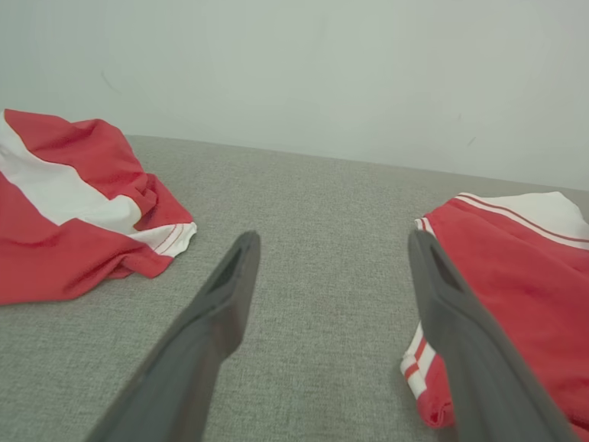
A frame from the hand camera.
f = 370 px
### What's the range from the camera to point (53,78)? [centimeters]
59.3cm.

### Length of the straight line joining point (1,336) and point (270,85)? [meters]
0.472m.

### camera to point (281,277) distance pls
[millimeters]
249mm.

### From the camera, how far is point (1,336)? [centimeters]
20.6cm.

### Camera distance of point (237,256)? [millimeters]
97mm.

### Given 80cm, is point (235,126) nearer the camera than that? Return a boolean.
True

